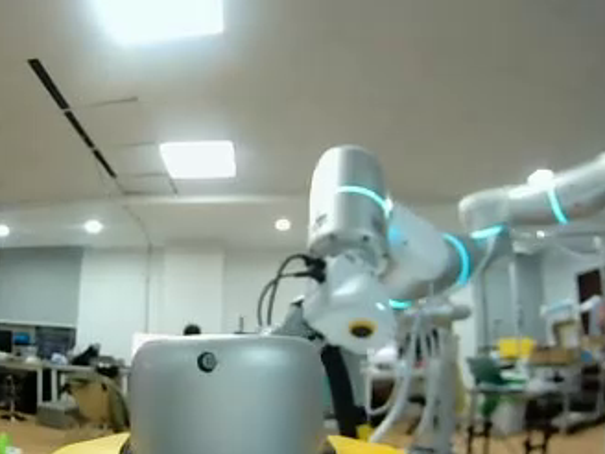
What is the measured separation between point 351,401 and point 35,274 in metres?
5.504

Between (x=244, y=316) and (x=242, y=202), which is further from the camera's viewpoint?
(x=244, y=316)

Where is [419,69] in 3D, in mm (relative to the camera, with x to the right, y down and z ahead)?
(782, -1024, 2319)

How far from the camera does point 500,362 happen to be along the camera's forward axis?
4279 millimetres

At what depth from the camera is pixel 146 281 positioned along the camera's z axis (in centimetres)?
476.7

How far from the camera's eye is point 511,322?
452.1 centimetres

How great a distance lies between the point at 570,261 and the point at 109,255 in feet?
20.388

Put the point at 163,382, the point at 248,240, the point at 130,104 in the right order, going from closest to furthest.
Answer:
the point at 163,382
the point at 130,104
the point at 248,240

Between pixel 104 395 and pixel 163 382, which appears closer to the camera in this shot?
pixel 163 382

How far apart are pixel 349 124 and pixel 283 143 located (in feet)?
1.897

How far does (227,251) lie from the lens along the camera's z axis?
5078mm

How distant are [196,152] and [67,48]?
1.497m

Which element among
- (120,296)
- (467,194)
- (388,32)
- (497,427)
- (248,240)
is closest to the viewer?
(388,32)

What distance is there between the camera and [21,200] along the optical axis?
11.625ft

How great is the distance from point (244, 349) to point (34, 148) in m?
3.522

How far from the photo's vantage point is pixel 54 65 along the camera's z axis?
1.910 m

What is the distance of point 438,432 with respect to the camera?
1.937 meters

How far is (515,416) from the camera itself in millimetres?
3182

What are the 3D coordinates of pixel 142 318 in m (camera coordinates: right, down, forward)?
(-2.023, 1.154, 4.594)

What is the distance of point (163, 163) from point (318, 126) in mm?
1412

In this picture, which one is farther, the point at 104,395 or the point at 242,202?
the point at 242,202

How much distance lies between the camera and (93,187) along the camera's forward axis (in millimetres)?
3563

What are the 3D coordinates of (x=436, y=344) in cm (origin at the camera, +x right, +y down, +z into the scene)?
(80.2, 65.6, 212.9)
